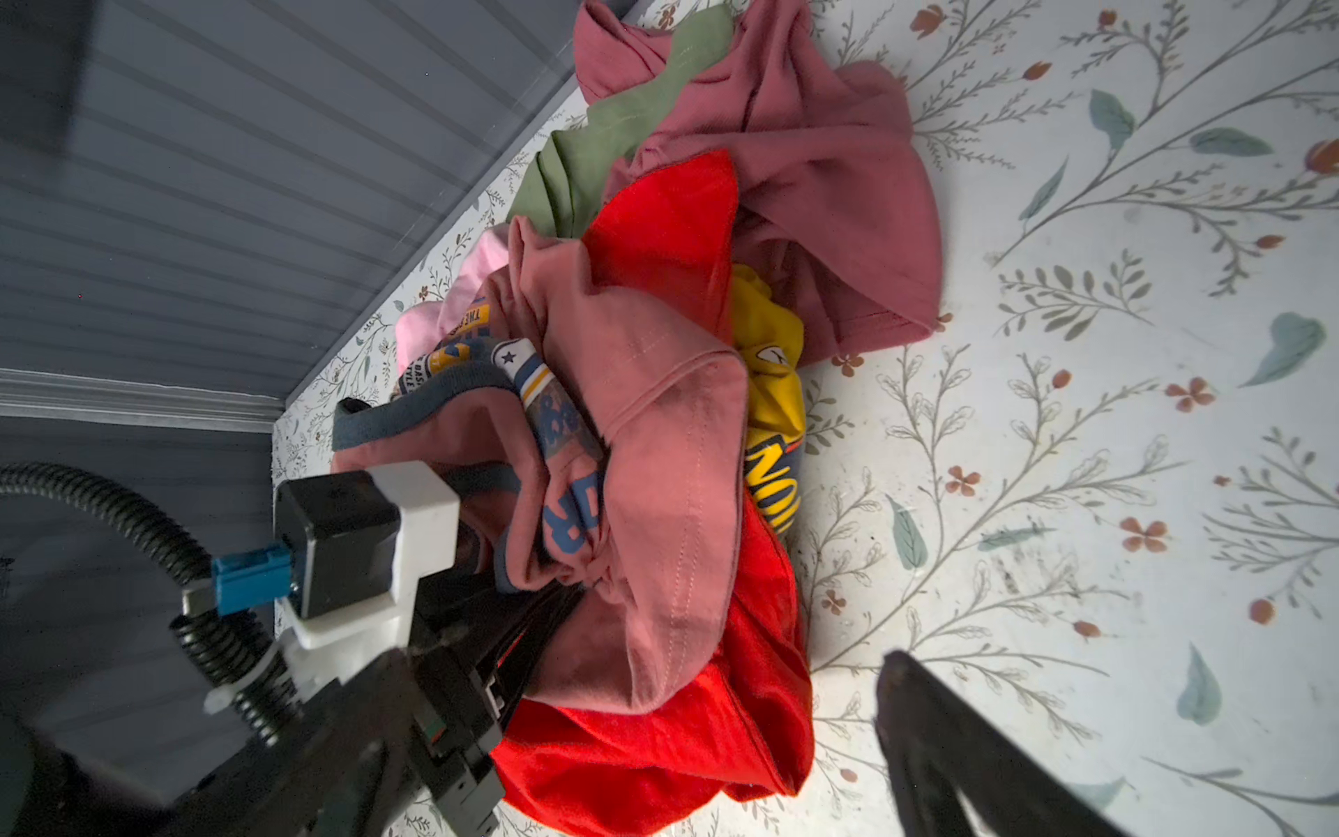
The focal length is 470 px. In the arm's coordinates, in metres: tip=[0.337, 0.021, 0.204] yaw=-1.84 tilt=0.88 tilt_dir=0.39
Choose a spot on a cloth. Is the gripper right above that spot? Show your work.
Cloth: pixel (653, 406)
Where the gripper would land: (857, 566)
Gap right in the picture ~ -0.050 m
Gap up in the picture ~ 0.069 m
Picture right, in the arm's axes = (cos(yaw), sin(yaw)) = (cos(-1.84), sin(-1.84)) = (-0.266, -0.964)
Picture up, in the arm's axes = (-sin(yaw), cos(yaw)) = (0.964, -0.266)
Move = gap right * picture right + gap up * picture up = -0.050 * (-0.266, -0.964) + 0.069 * (0.964, -0.266) = (0.080, 0.030) m
New position = tip + move = (0.337, 0.021) + (0.080, 0.030) = (0.417, 0.051) m
Length of the move = sqrt(0.080**2 + 0.030**2) = 0.085 m
Lined up (within 0.02 m)? 0.085 >= 0.02, so no
